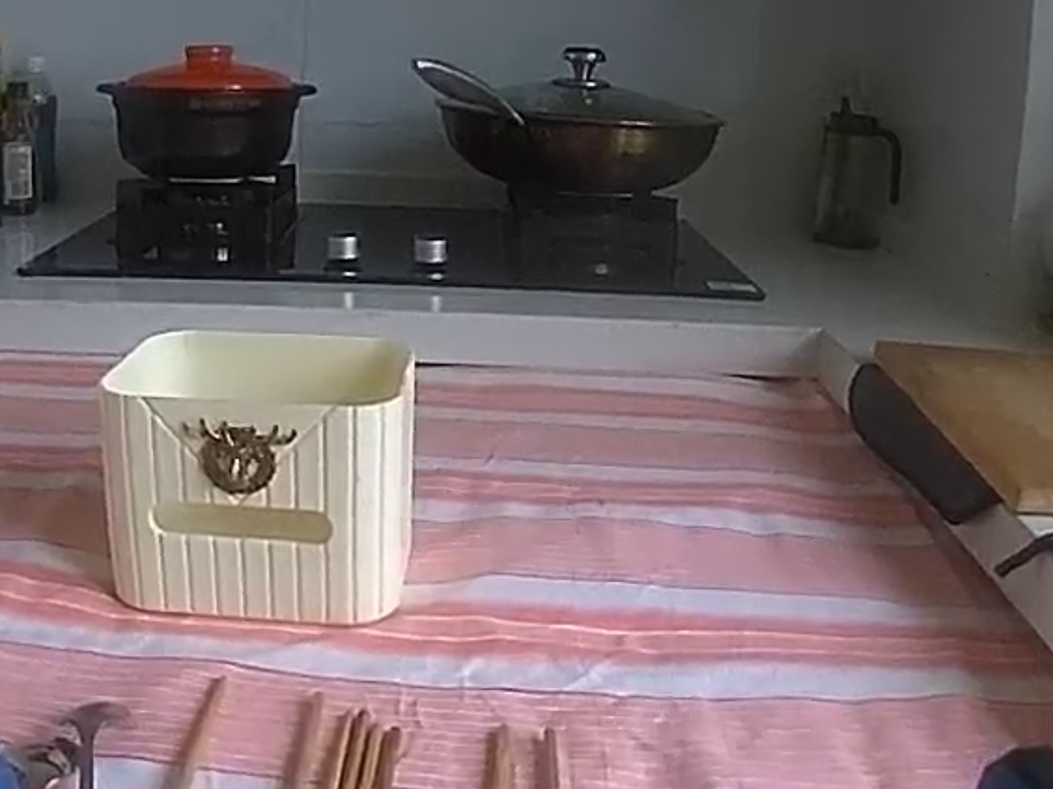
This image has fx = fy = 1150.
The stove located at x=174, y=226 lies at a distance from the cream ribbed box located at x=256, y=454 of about 72.7 cm.
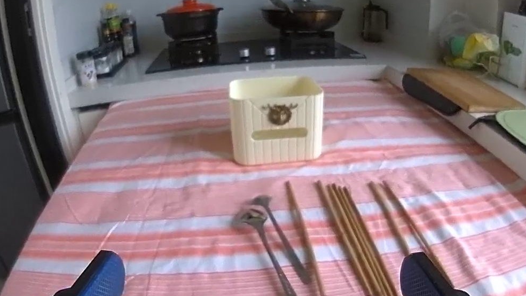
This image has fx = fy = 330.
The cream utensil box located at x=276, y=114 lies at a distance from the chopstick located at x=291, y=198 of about 14.4 cm.
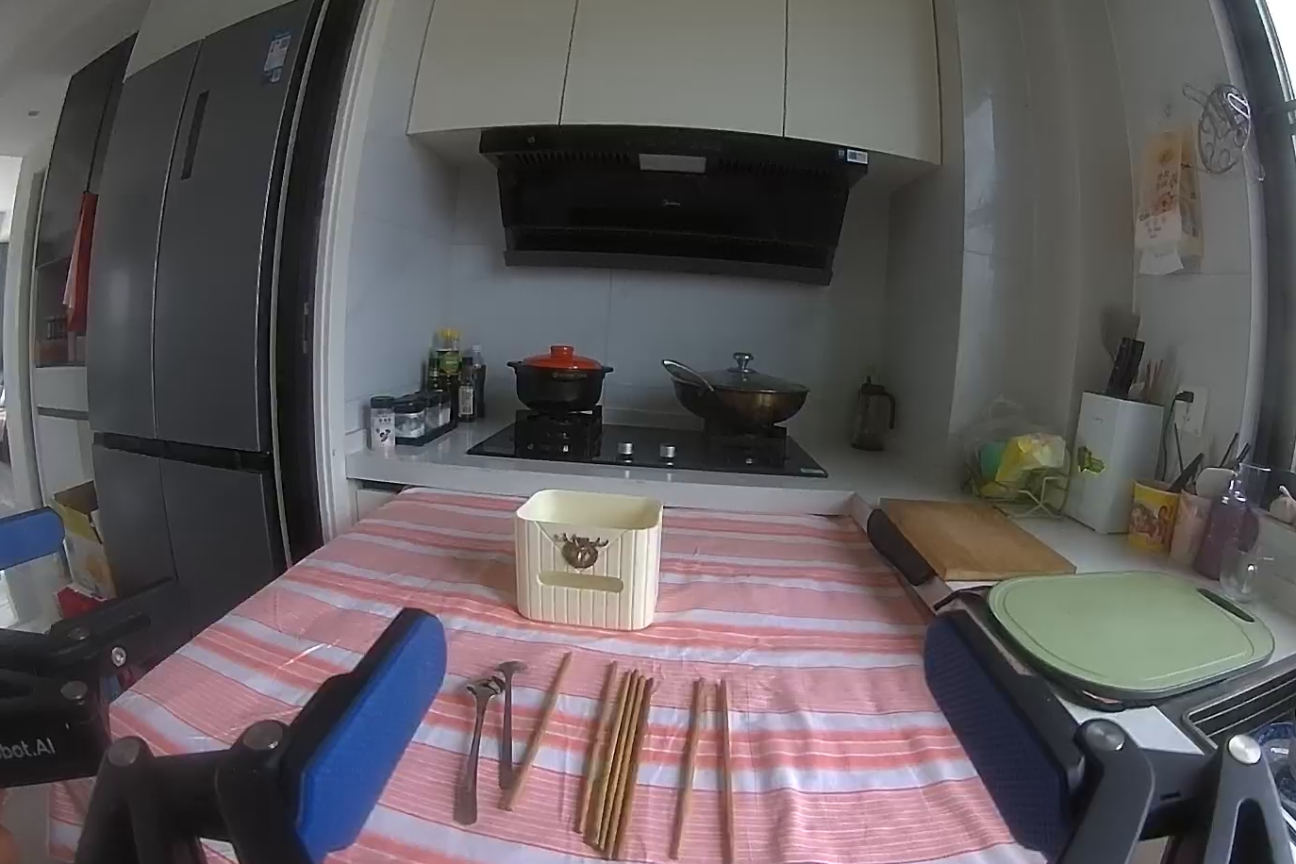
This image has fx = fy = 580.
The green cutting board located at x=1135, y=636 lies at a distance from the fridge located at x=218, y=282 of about 168.3 cm.
